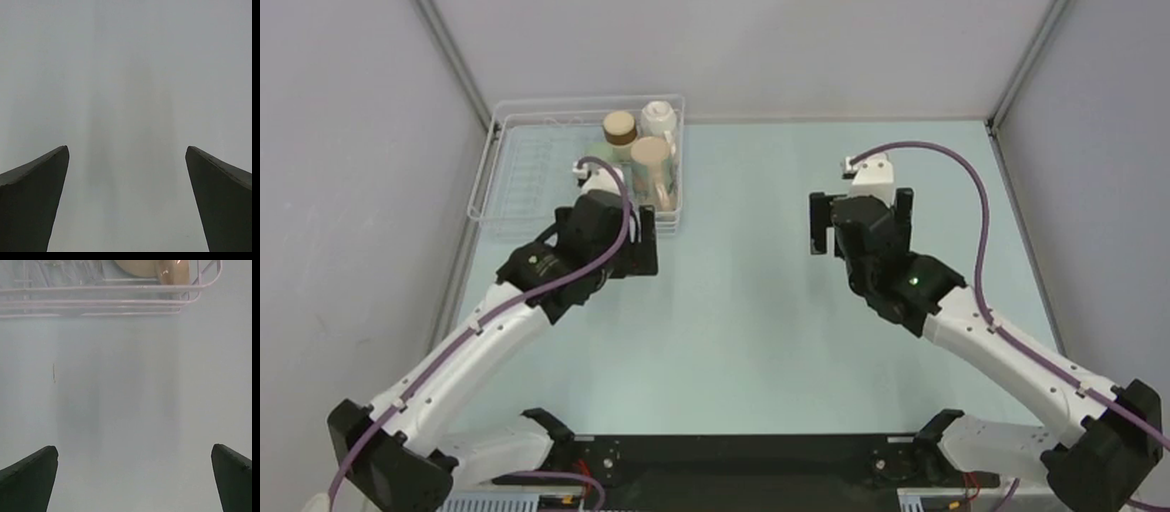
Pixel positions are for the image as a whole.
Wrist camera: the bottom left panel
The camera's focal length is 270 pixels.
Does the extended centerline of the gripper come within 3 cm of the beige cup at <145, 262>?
yes
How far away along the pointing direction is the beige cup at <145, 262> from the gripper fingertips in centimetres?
roughly 24.7 cm
